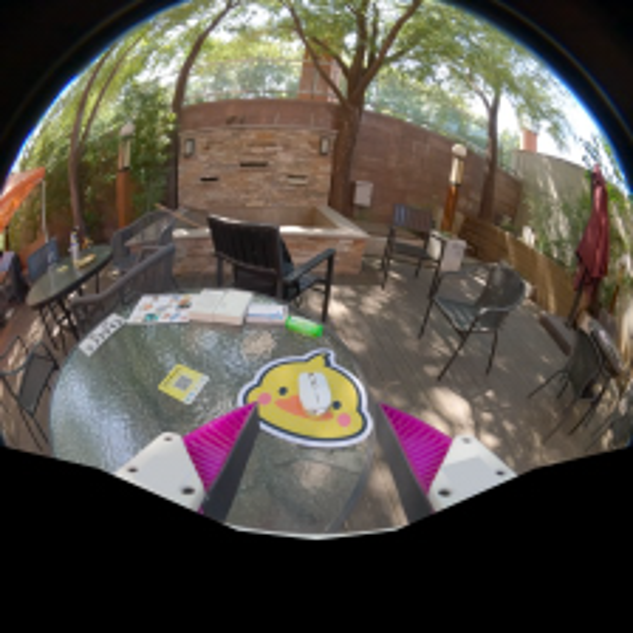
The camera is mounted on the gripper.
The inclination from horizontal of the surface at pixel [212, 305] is 2°.
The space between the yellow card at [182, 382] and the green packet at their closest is 9 inches.
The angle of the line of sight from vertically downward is 56°.
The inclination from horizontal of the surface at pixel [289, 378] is 3°.
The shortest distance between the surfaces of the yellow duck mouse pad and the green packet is 2 inches.
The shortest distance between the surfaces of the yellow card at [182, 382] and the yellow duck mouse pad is 3 inches.
